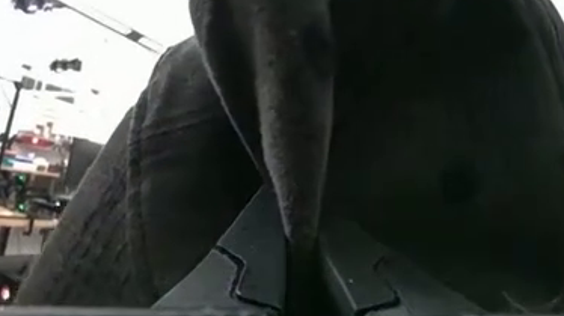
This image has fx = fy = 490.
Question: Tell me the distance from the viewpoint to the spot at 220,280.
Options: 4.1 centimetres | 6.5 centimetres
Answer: 6.5 centimetres

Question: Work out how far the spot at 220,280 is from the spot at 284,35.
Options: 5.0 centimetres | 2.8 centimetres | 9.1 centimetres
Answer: 5.0 centimetres

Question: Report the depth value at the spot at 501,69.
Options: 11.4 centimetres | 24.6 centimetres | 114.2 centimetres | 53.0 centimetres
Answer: 11.4 centimetres

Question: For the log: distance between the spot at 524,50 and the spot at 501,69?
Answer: 0.6 centimetres.

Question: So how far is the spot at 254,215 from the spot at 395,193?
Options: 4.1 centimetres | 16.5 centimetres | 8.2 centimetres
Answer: 4.1 centimetres

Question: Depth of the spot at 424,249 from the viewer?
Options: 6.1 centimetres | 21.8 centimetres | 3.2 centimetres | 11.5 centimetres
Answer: 11.5 centimetres

